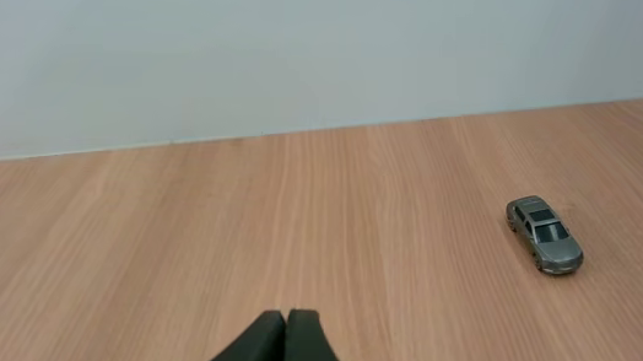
Would the small grey toy car at <557, 256> make it through a 10 millimetres-wide passage?
No
